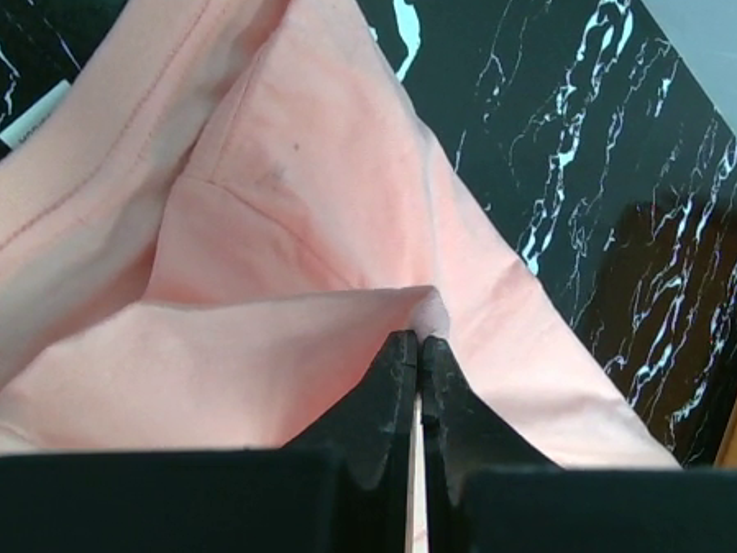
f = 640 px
**Question:** Which object lies further away from the lens, the surface at [296, 114] or the surface at [614, 397]?
**Answer:** The surface at [614, 397].

**Question:** Which object lies further away from the lens, the surface at [494, 447] or the surface at [696, 351]?
**Answer:** The surface at [696, 351].

**Question:** Which object lies further away from the lens, the surface at [535, 166] or the surface at [360, 225]?
**Answer:** The surface at [535, 166].

**Question:** Report the depth value at the surface at [660, 99].
**Answer:** Roughly 40 cm.

**Question:** How much is the distance from the surface at [660, 99] to the surface at [535, 166]?
**Answer:** Roughly 13 cm.

